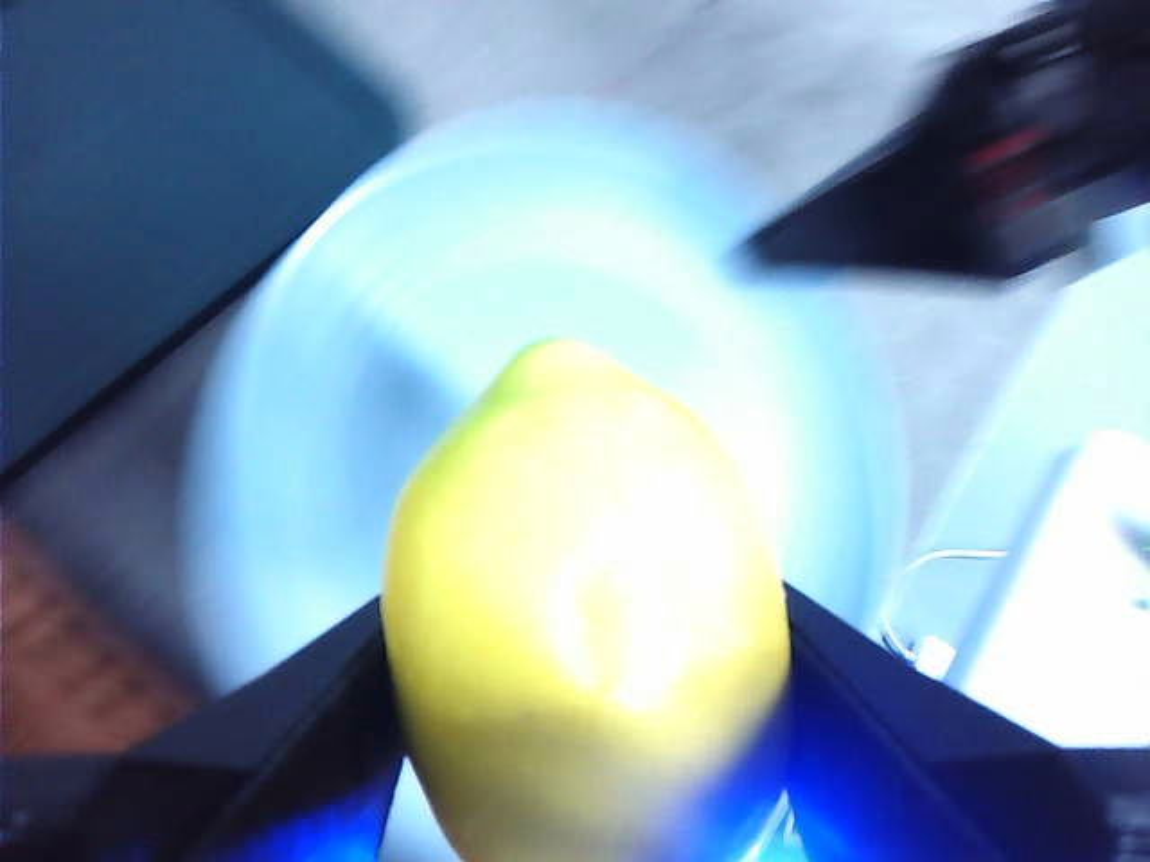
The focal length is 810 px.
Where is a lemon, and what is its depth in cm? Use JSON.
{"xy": [588, 647], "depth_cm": 8.7}
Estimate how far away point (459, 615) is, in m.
0.091
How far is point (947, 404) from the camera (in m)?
0.393
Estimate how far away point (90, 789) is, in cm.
6.1
